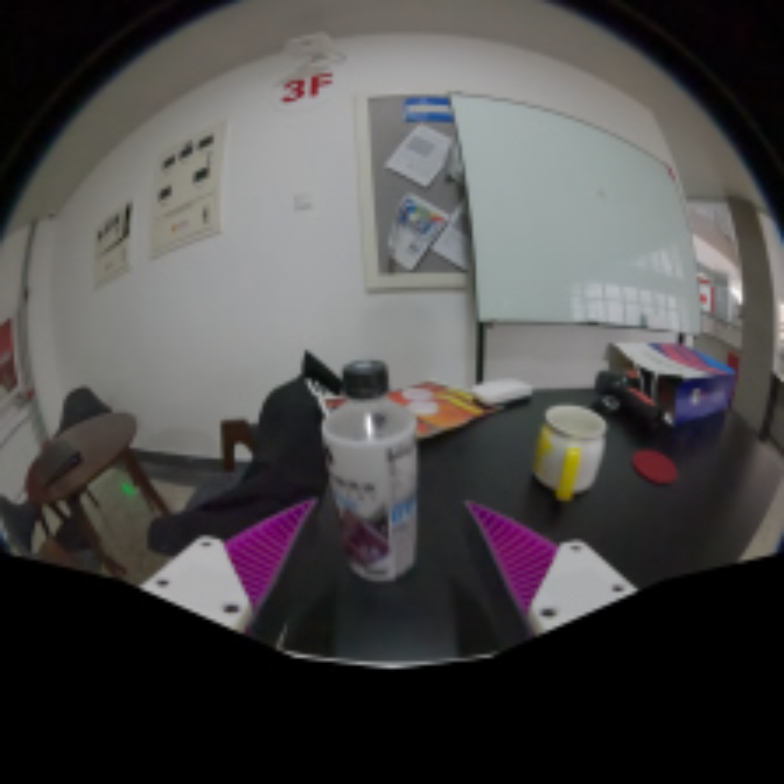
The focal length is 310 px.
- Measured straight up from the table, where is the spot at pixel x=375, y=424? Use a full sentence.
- Relative to the table, the height of the spot at pixel x=375, y=424 is 15.8 centimeters.
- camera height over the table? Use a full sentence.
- The lens's height over the table is 24.4 centimeters.
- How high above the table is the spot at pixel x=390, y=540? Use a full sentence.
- Measured up from the table, the spot at pixel x=390, y=540 is at 6.1 centimeters.
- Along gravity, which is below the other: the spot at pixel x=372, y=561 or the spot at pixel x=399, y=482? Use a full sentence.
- Of the spot at pixel x=372, y=561 and the spot at pixel x=399, y=482, the spot at pixel x=372, y=561 is lower.
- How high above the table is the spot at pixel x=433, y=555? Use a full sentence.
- Relative to the table, the height of the spot at pixel x=433, y=555 is 0.0 centimeters.
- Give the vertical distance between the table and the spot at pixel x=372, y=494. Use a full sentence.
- Measured up from the table, the spot at pixel x=372, y=494 is at 11.1 centimeters.
